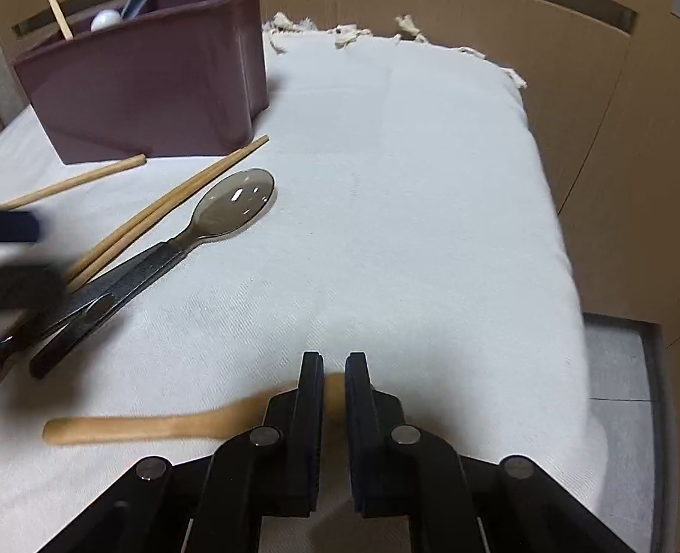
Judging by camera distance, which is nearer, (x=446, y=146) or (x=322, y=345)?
(x=322, y=345)

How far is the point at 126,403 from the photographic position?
0.435 feet

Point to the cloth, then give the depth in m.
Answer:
(395, 219), 0.191 m

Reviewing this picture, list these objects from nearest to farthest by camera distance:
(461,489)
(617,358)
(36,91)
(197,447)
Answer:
(461,489), (197,447), (36,91), (617,358)

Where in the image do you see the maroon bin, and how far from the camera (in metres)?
(155, 86), 0.182 metres

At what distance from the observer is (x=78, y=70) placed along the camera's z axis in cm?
16.6

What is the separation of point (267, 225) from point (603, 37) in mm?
388

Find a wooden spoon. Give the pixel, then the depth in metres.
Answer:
(142, 428), 0.125 metres

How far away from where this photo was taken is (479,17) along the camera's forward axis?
28.4 cm

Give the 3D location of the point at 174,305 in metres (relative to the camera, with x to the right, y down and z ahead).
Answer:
(-0.077, 0.014, 0.161)

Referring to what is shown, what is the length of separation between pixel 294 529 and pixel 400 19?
410 millimetres

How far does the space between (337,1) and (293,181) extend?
0.248 meters

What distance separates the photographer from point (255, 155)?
22.5cm

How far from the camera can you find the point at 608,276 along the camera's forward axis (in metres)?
0.531

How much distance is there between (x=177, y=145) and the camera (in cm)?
22.1

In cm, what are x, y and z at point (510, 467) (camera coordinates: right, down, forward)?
(3.8, 4.2, 6.7)

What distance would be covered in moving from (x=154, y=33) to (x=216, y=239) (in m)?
0.124

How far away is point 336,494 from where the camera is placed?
0.379 feet

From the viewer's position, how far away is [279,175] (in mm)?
212

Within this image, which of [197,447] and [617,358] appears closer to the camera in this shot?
[197,447]
